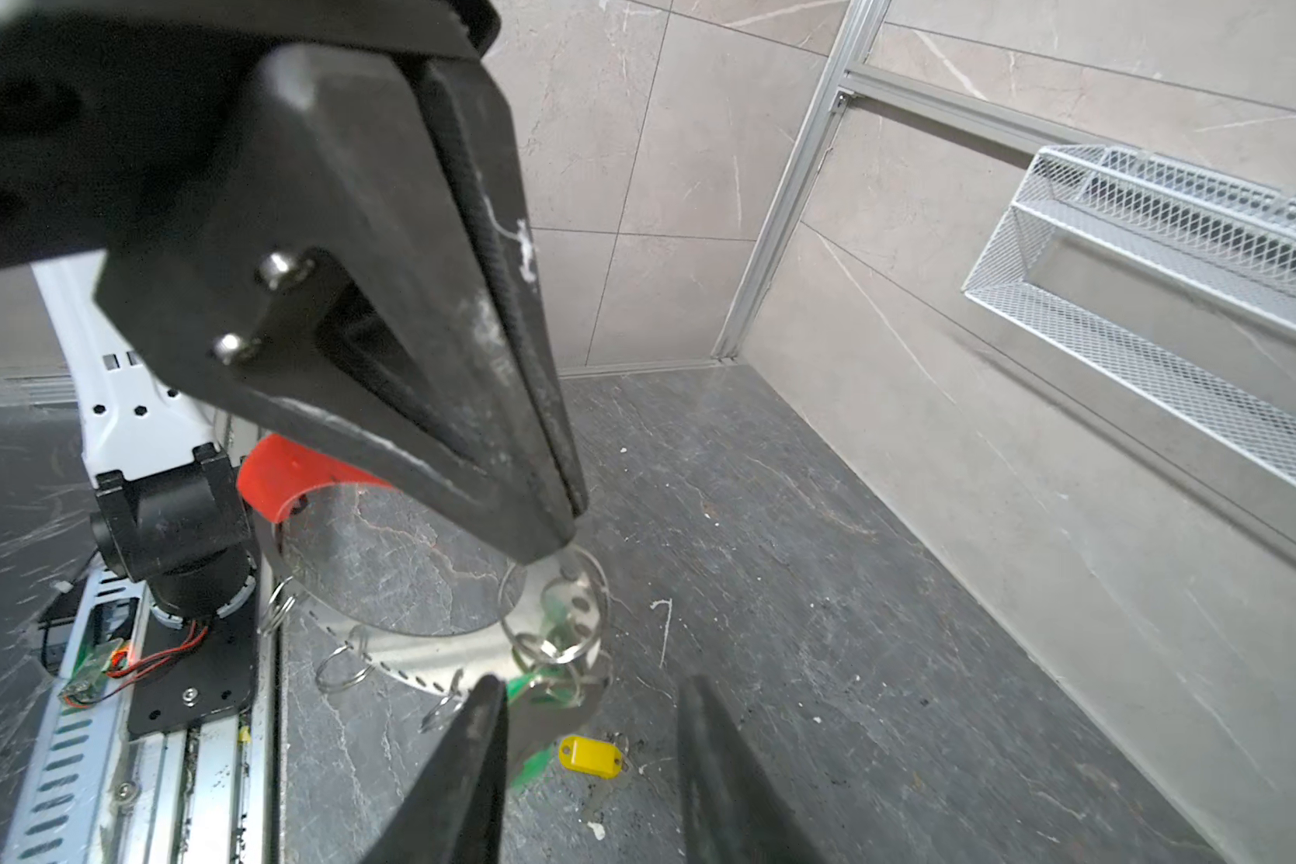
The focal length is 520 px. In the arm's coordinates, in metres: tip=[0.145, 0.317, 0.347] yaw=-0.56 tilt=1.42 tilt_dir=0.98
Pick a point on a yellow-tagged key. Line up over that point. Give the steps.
Yellow-tagged key: at (588, 755)
Spot straight below the gripper: below the image
Error right in the image ≈ 0.078 m
Error up in the image ≈ 0.126 m
Image right, in the arm's axes = (cos(yaw), sin(yaw)) = (cos(-0.56), sin(-0.56)) = (0.847, -0.531)
Image up, in the arm's axes = (-sin(yaw), cos(yaw)) = (0.531, 0.847)
Move = error right × image right + error up × image up = 0.078 × (0.847, -0.531) + 0.126 × (0.531, 0.847) = (0.133, 0.065) m
New position = tip + move = (0.145, 0.317) + (0.133, 0.065) = (0.278, 0.382) m
Distance to move = √(0.133² + 0.065²) = 0.148 m
Lined up before moving (within 0.02 m)? 0.148 ≥ 0.02, so no
